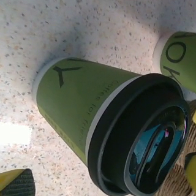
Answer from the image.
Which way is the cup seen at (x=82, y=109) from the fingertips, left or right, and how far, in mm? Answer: 24 left
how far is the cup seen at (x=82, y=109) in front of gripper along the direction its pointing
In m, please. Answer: 0.063
